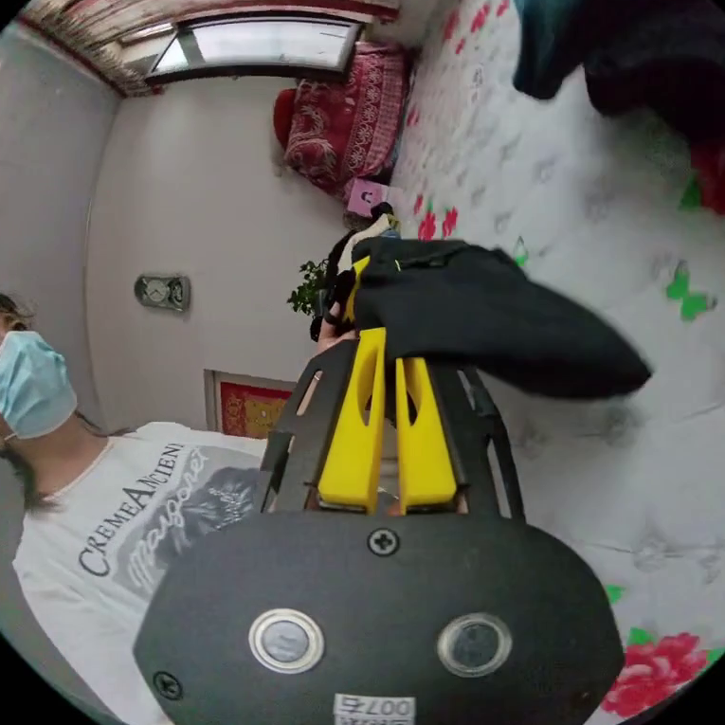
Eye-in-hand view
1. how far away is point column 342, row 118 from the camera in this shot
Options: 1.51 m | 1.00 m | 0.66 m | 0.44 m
1.00 m
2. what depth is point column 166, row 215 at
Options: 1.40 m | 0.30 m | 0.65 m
1.40 m
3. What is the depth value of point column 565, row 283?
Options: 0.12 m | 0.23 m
0.23 m
